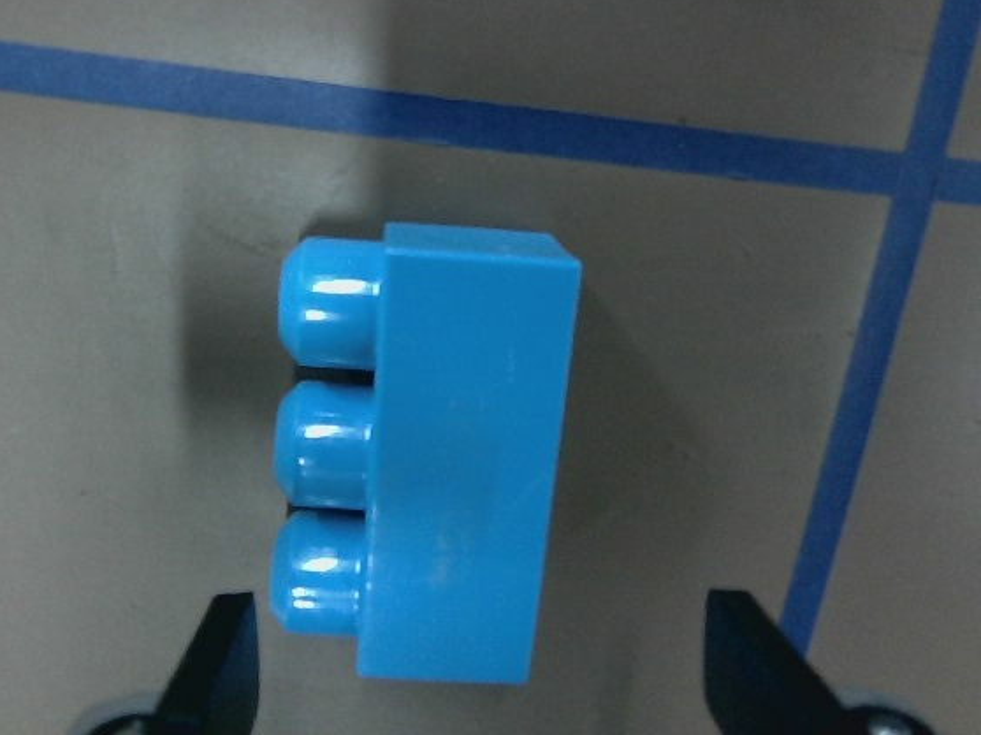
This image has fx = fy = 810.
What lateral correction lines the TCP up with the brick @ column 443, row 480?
The lateral move that lines the hand up with the brick @ column 443, row 480 is 0.8 centimeters to the left.
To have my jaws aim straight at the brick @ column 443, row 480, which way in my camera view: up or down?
To aim directly at the brick @ column 443, row 480, the end effector must shift, in its own camera frame, up.
